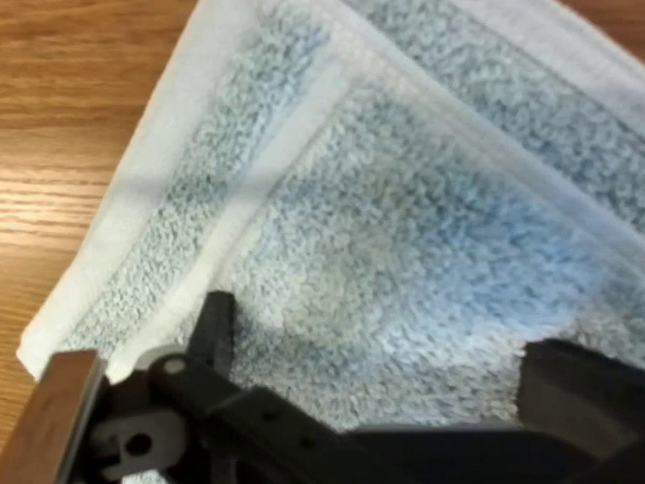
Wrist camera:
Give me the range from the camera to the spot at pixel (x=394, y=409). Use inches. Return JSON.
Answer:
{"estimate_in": 5.7}
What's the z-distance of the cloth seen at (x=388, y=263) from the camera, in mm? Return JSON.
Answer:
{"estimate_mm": 134}
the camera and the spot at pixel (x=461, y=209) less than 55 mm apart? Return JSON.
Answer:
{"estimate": false}
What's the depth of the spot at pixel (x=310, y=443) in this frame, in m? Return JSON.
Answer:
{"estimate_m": 0.083}
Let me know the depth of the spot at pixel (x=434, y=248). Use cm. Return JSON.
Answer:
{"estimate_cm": 13.0}
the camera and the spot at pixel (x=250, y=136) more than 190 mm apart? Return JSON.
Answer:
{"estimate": false}
